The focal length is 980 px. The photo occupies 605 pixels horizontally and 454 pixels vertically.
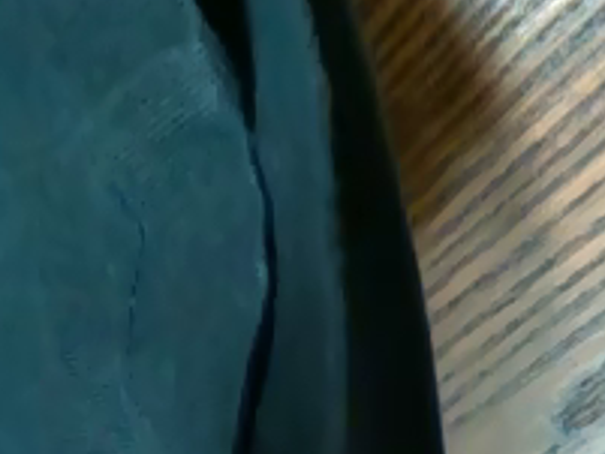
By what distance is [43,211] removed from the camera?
139 mm

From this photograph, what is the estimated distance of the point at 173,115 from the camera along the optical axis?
12.6cm

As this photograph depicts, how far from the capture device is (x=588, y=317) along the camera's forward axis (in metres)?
0.121

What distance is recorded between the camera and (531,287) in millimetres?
122

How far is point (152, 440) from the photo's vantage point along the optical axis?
145 millimetres

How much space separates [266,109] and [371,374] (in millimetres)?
35

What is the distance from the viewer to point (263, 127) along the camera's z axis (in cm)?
12.3

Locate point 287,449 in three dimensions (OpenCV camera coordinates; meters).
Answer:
(-0.002, 0.031, 0.132)

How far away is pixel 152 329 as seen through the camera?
13.9 centimetres

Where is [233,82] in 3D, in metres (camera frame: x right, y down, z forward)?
(-0.008, -0.017, 0.121)

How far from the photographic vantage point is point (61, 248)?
140mm

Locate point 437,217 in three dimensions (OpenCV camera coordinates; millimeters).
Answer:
(17, -1, 122)

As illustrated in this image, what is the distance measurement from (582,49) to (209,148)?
47mm

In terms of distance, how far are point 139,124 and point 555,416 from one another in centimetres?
6.7

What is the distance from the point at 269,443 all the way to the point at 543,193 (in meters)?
0.051

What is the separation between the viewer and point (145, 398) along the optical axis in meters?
0.143
